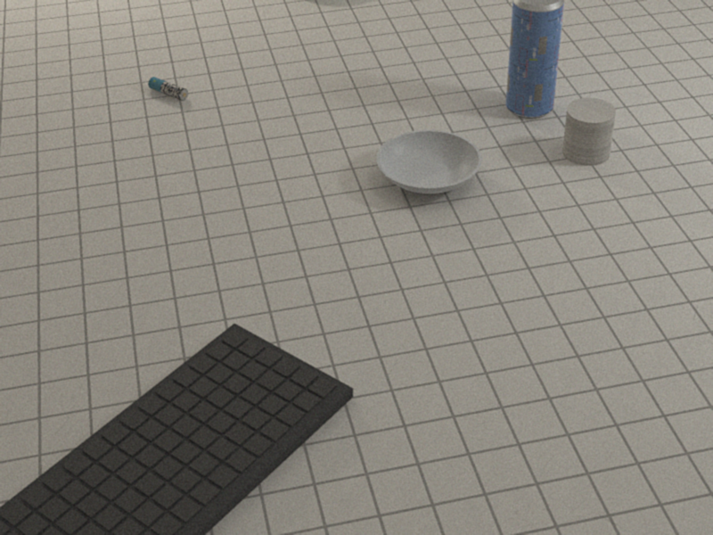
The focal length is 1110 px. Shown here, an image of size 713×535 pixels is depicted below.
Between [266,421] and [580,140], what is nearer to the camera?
[266,421]

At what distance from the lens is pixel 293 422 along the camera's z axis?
0.851 m

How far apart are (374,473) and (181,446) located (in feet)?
0.483

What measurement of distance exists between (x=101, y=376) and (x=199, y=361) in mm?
85

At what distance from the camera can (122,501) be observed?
795mm

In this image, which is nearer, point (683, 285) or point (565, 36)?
point (683, 285)

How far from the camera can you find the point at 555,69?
118.5cm

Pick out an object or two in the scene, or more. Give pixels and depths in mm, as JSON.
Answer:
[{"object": "can", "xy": [534, 57], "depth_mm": 1163}, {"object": "cylinder", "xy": [588, 131], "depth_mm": 1115}, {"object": "bowl", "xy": [429, 160], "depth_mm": 1148}, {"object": "battery", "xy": [168, 88], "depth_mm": 1262}]

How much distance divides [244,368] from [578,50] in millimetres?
659

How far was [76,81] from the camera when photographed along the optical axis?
1304mm

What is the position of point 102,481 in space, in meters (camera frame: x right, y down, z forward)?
(-0.186, 0.156, 0.811)

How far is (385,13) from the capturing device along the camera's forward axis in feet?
4.658

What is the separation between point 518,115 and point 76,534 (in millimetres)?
676

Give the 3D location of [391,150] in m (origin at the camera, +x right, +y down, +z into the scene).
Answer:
(0.036, -0.121, 1.142)

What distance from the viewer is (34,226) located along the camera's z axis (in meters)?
1.083

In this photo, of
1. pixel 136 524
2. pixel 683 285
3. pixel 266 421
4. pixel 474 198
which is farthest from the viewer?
pixel 474 198

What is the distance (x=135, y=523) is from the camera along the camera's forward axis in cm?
77.9

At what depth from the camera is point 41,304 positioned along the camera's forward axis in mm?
992
